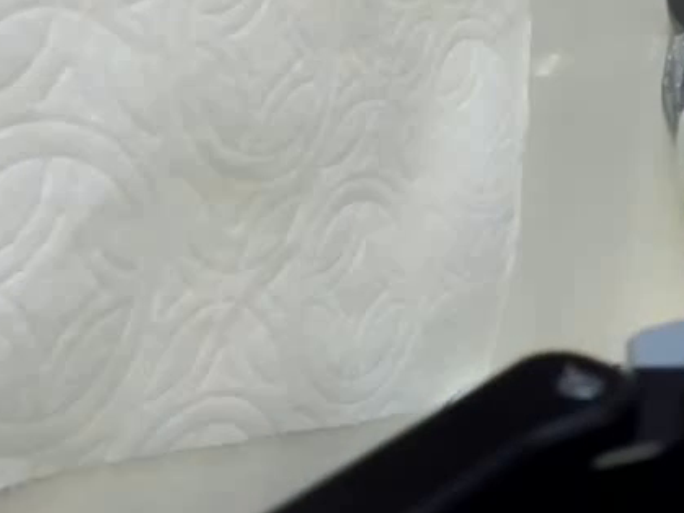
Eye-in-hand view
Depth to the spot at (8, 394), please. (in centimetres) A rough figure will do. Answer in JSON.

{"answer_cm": 21}

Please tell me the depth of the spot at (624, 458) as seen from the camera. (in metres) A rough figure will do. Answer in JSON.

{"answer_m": 0.12}

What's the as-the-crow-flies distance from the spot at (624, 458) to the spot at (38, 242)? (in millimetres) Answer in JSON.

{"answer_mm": 126}

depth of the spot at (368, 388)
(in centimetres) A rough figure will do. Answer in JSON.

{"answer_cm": 31}

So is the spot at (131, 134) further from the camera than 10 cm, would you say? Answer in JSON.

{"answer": true}

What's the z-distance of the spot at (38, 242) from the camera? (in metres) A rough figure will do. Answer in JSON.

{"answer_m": 0.21}

